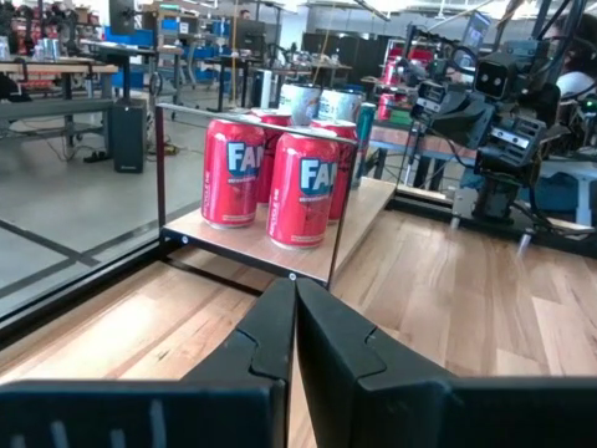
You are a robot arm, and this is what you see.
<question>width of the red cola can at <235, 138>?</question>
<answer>About 6.1 centimetres.</answer>
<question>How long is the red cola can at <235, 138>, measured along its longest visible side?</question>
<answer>About 11.7 centimetres.</answer>
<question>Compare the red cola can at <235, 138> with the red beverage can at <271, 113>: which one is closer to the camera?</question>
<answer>The red cola can.</answer>
